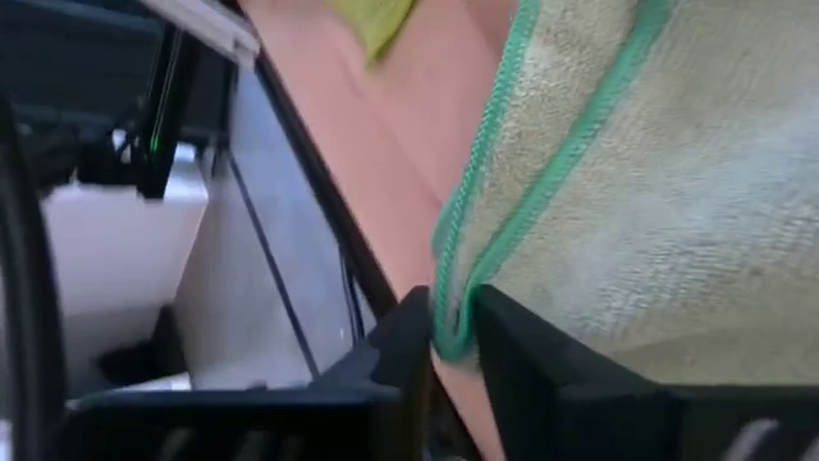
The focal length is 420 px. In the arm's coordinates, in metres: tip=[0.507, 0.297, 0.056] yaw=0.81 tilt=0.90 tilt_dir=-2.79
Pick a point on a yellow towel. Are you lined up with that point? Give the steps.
Yellow towel: at (379, 30)
Going straight down, the gripper lands at: (531, 289)
Gap right in the image ≈ -0.090 m
Gap up in the image ≈ 0.116 m
Image right, in the arm's axes = (cos(yaw), sin(yaw)) = (cos(0.81), sin(0.81)) = (0.689, 0.724)
Image up, in the arm's axes = (-sin(yaw), cos(yaw)) = (-0.724, 0.689)
Move = gap right × image right + gap up × image up = -0.090 × (0.689, 0.724) + 0.116 × (-0.724, 0.689) = (-0.146, 0.015) m
New position = tip + move = (0.507, 0.297) + (-0.146, 0.015) = (0.361, 0.312) m
Length of the move = √((-0.146)² + 0.015²) = 0.147 m
Lined up (within 0.02 m)? 0.147 ≥ 0.02, so no
